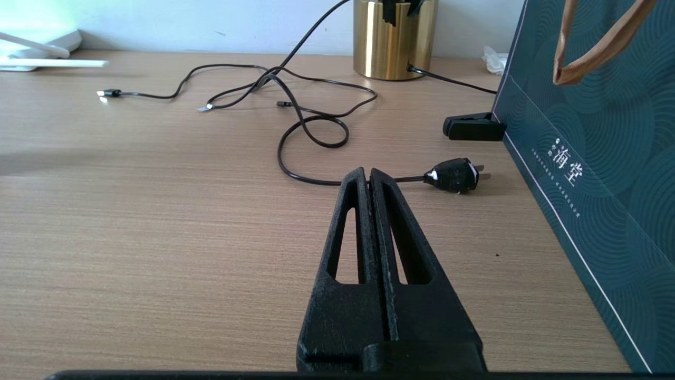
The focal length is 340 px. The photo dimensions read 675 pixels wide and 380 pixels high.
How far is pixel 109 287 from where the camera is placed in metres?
0.225

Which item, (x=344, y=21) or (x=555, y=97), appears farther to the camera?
(x=344, y=21)

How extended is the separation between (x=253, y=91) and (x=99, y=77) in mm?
249

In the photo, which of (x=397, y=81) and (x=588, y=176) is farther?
(x=397, y=81)

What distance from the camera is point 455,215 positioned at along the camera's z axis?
282 mm

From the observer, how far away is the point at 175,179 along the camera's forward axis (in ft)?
1.031

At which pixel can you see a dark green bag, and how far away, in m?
(596,159), 0.224 m

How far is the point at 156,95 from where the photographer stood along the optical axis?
1.500 ft

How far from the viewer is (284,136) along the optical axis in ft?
1.193

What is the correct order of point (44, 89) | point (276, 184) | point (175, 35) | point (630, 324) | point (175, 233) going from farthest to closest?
1. point (175, 35)
2. point (44, 89)
3. point (276, 184)
4. point (175, 233)
5. point (630, 324)

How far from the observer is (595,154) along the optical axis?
22.5cm

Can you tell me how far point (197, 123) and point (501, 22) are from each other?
1.592 feet

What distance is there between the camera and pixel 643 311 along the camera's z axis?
183mm

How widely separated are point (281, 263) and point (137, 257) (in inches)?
4.16

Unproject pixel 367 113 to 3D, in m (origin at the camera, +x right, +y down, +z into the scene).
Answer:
(0.036, -0.096, 0.417)

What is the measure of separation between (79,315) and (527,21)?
0.427 m

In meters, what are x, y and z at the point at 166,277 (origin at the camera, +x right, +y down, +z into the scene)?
(-0.118, 0.059, 0.230)

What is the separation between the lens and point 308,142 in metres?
0.362
